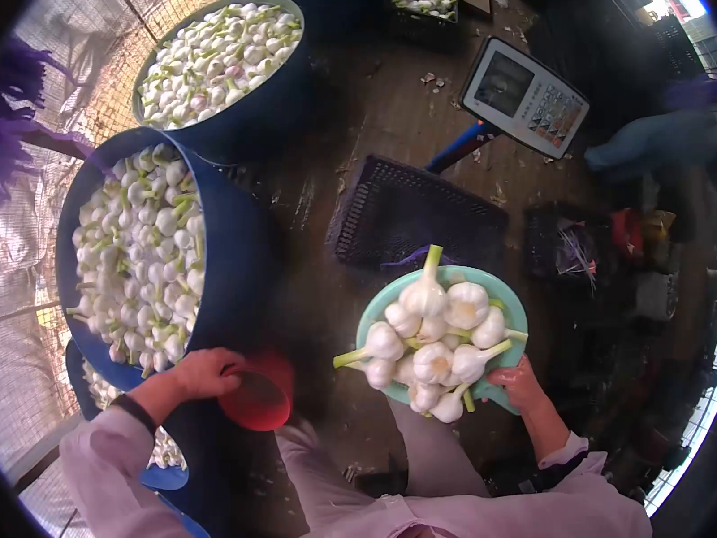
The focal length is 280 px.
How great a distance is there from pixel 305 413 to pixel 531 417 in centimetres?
78.5

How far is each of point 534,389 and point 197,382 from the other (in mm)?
454

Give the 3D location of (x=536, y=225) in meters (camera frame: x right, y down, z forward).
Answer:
(0.731, -0.173, 0.948)

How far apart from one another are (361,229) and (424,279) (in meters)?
0.58

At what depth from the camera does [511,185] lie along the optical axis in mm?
998

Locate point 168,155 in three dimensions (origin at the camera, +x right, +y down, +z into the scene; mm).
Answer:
(-434, -251, 475)

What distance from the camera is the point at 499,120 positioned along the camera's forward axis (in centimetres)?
38.3

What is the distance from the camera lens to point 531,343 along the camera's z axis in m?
1.02

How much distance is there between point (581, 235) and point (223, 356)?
1.31 metres

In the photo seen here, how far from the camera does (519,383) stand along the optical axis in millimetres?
312

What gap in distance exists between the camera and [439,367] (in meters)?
0.31

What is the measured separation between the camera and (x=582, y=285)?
0.90 meters

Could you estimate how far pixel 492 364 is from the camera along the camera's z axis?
33.8cm

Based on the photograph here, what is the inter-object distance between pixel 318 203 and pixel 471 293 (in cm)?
73.5

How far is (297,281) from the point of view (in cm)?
91.4

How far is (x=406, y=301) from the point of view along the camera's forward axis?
275mm

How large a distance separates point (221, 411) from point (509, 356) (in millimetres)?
842

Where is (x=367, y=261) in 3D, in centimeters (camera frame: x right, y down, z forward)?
(2.7, -2.3, 83.1)
